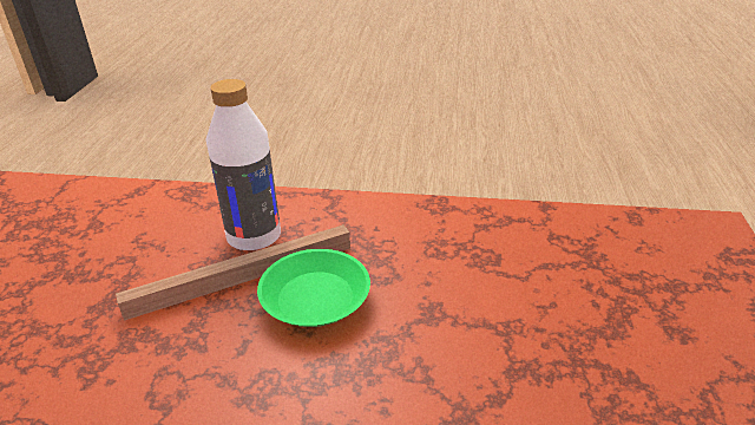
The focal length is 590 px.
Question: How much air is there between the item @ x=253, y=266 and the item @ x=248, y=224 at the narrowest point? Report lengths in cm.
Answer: 3 cm

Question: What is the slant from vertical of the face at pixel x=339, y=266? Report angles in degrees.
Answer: 42°

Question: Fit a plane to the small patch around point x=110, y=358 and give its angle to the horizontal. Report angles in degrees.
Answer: 0°

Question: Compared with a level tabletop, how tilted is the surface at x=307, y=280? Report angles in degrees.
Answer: 1°

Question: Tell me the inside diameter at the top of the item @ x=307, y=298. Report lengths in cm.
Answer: 9 cm

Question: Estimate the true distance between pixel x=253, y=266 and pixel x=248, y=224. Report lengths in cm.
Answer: 5 cm

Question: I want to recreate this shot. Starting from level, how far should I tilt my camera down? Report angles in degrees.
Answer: 35°

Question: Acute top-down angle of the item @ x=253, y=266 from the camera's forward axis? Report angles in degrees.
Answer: 64°

